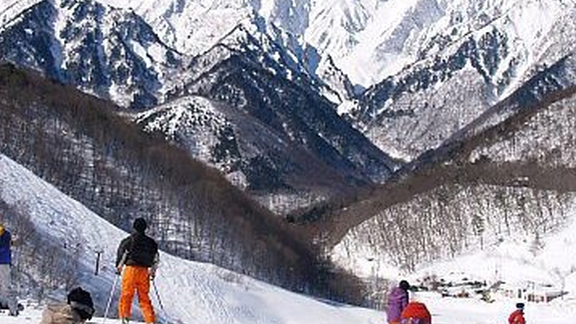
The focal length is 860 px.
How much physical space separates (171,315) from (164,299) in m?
3.56

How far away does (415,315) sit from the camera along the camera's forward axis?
8279 millimetres

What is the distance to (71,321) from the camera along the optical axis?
8.73m

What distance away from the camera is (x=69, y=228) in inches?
2428

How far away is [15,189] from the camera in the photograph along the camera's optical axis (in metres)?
62.8

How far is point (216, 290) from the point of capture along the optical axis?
200 ft

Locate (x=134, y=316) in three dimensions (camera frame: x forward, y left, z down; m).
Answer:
(42.44, 7.67, 7.72)

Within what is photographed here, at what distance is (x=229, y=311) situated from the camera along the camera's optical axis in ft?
191

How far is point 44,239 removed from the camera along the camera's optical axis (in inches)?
2243

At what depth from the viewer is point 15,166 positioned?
6726cm

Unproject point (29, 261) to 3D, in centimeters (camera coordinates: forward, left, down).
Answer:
(5242, 1611, 625)

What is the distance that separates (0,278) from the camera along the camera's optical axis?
717 inches

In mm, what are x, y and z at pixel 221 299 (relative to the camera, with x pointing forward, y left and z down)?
(59829, 4679, 9531)
